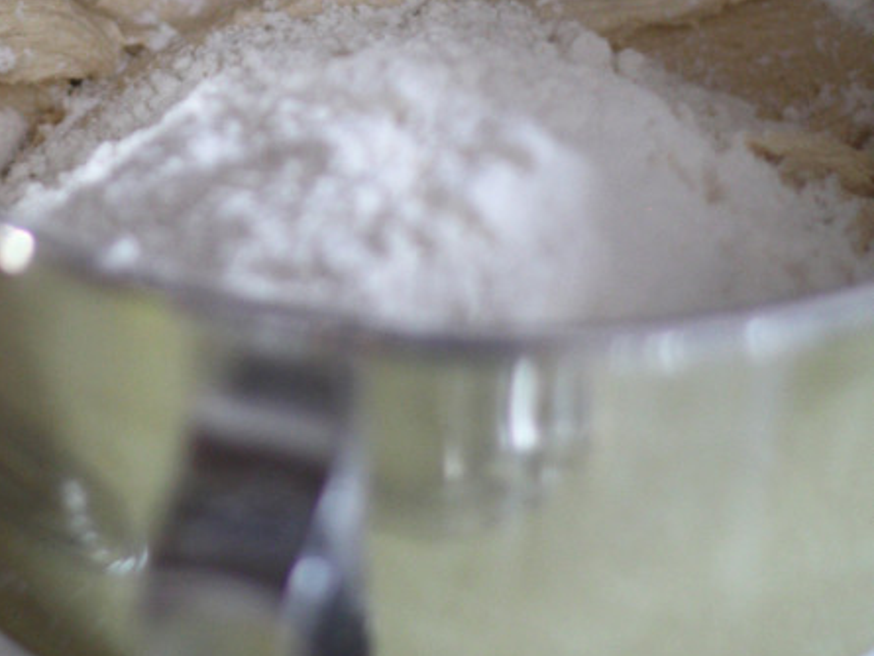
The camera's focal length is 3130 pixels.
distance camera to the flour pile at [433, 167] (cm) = 49.0
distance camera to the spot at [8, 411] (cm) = 41.7
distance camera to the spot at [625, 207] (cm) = 49.6
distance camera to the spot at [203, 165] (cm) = 49.8
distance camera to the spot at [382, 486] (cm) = 39.3
